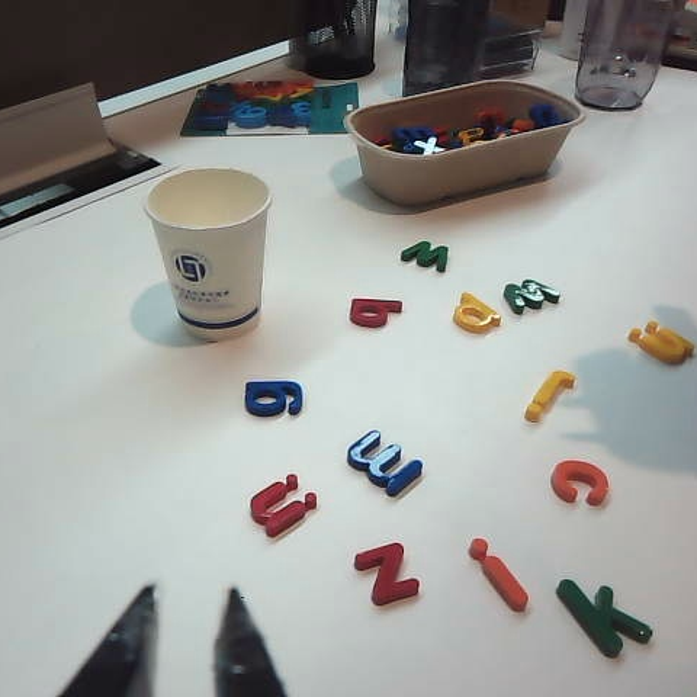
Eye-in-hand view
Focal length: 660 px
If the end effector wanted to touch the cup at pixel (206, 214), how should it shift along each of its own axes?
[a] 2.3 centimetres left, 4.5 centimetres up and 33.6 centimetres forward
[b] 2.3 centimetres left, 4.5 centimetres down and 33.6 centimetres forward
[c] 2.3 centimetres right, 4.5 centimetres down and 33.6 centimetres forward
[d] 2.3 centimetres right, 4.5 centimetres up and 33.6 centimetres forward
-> b
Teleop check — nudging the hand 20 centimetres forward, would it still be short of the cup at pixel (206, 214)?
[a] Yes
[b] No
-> a
